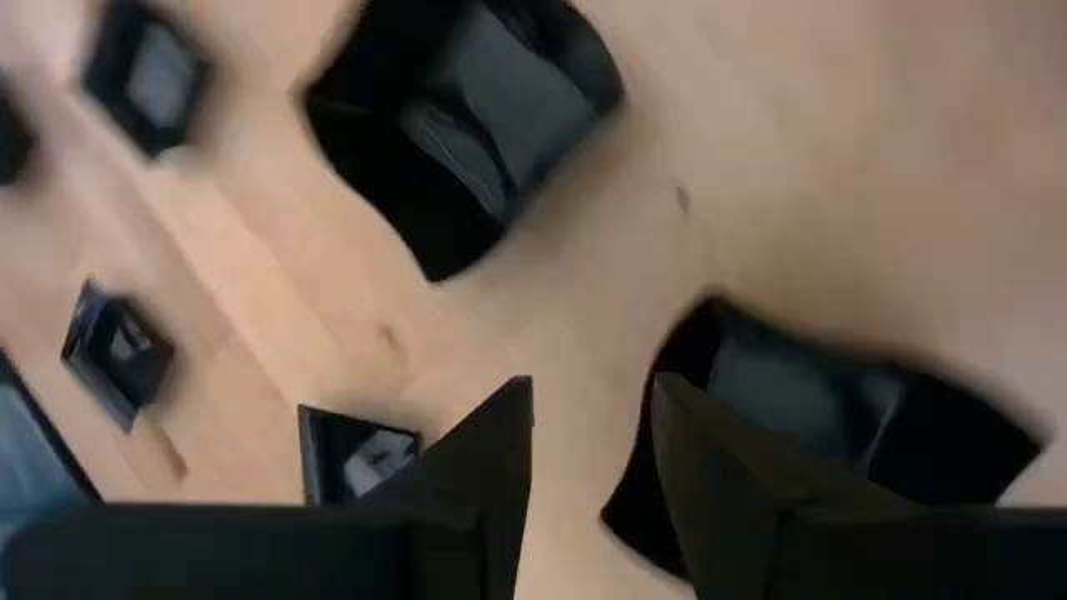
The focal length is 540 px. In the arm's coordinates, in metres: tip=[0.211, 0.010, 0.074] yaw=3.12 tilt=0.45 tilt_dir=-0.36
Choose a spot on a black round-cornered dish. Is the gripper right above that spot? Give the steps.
Black round-cornered dish: at (834, 409)
Going straight down, the gripper lands at: (668, 312)
Error right in the picture ≈ 0.052 m
Error up in the picture ≈ -0.025 m
Picture right, in the arm's axes = (cos(yaw), sin(yaw)) = (cos(3.12), sin(3.12)) = (-1.000, 0.022)
Picture up, in the arm's axes = (-sin(yaw), cos(yaw)) = (-0.022, -1.000)
Move = error right × picture right + error up × picture up = 0.052 × (-1.000, 0.022) + (-0.025) × (-0.022, -1.000) = (-0.051, 0.026) m
New position = tip + move = (0.211, 0.010) + (-0.051, 0.026) = (0.160, 0.036) m
Length of the move = √((-0.051)² + 0.026²) = 0.057 m
Lined up (within 0.02 m)? 0.057 ≥ 0.02, so no
